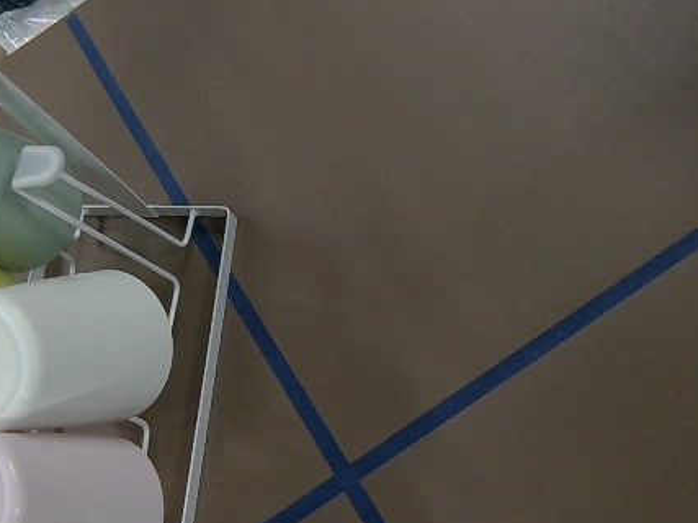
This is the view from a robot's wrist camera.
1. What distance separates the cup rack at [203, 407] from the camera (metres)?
It's 0.44 metres away.
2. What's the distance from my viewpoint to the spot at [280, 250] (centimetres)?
Close to 46 centimetres.
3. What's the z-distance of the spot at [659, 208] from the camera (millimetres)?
Maybe 428 millimetres.
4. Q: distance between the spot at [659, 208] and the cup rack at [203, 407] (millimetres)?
Roughly 281 millimetres.
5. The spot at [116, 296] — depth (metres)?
Approximately 0.34 metres.
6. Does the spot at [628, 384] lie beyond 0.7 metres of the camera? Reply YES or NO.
NO
